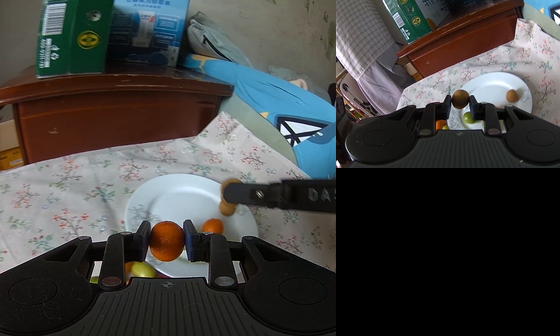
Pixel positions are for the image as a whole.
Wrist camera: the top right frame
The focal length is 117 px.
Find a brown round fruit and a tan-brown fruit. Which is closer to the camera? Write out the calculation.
Brown round fruit: at (460, 101), depth ≈ 13.4 cm
Tan-brown fruit: at (512, 95), depth ≈ 22.6 cm
Depths: 13.4 < 22.6
Closer: brown round fruit
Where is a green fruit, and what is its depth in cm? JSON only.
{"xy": [468, 118], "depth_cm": 23.4}
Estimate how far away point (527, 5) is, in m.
0.267
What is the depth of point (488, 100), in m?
0.274
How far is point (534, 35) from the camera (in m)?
0.286
